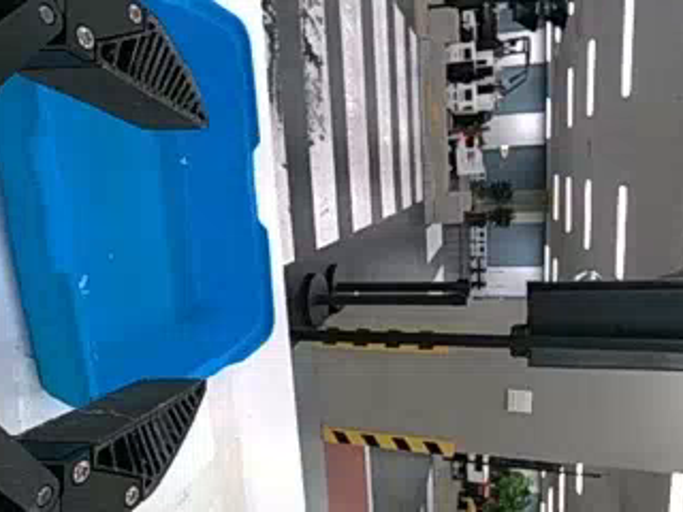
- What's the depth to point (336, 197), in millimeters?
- 3150 millimeters.
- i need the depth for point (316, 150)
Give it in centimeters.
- 282.0 centimeters.
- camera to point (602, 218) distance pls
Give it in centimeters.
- 660.5 centimeters.
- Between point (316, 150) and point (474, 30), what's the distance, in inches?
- 286.2 inches.
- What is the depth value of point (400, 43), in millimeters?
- 5026 millimeters.
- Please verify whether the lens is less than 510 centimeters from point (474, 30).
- No.
